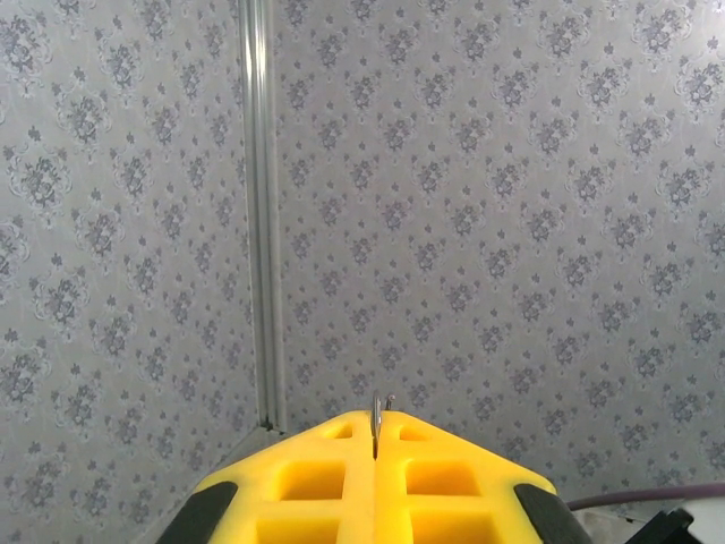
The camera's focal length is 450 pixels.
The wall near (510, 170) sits 66cm from the camera.
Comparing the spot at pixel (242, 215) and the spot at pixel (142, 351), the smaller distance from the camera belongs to the spot at pixel (142, 351).
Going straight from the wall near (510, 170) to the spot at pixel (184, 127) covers 48cm.
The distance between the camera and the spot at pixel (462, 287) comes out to 73cm.
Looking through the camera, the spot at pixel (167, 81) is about 59cm away.
